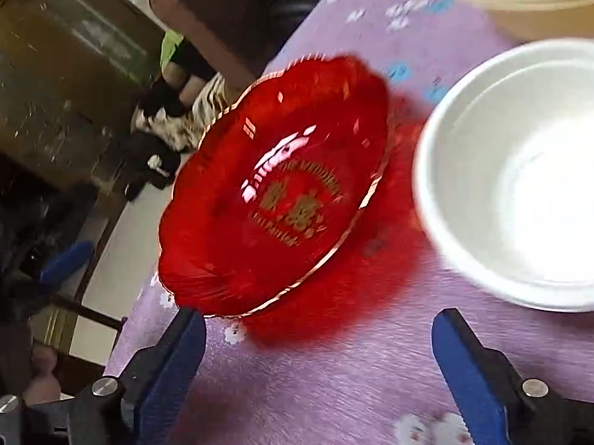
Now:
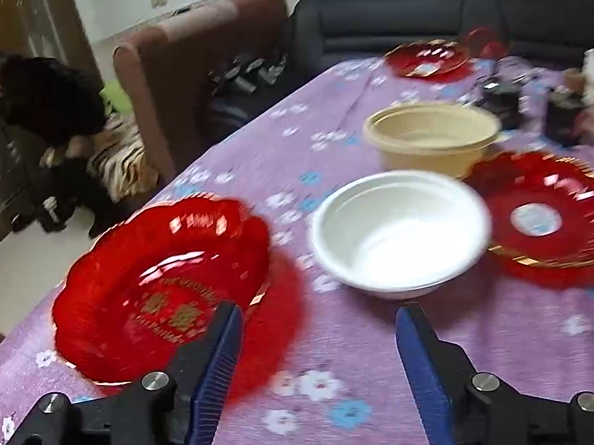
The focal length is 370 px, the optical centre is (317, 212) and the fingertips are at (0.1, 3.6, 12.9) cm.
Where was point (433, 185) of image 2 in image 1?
out of view
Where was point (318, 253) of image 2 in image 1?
[430, 221]
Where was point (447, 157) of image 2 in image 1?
[587, 8]
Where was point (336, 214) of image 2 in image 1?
[453, 135]
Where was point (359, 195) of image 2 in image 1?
[483, 94]
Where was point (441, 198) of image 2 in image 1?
out of view
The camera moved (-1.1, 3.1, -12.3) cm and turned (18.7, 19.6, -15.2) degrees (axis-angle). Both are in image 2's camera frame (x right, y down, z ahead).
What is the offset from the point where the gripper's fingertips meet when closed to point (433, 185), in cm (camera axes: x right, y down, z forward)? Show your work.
In image 1: out of view, so can't triangulate
Estimated depth ≈ 30.0 cm
Right of the camera ≈ 9.8 cm
Down from the camera ≈ -2.3 cm
From the fingertips = (right, down, depth) - fingertips = (9.8, -2.3, 30.0) - (0.1, 3.6, 12.9) = (9.7, -5.9, 17.1) cm
If I closed now, would that point be between the fingertips? no
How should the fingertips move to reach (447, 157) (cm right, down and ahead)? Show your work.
In image 1: (587, 8)
Lens distortion: too large to triangulate
Estimated depth ≈ 32.3 cm
Right of the camera ≈ 12.0 cm
Down from the camera ≈ -5.1 cm
From the fingertips = (right, down, depth) - fingertips = (12.0, -5.1, 32.3) - (0.1, 3.6, 12.9) = (11.9, -8.7, 19.4) cm
If I closed now, would that point be between the fingertips? no
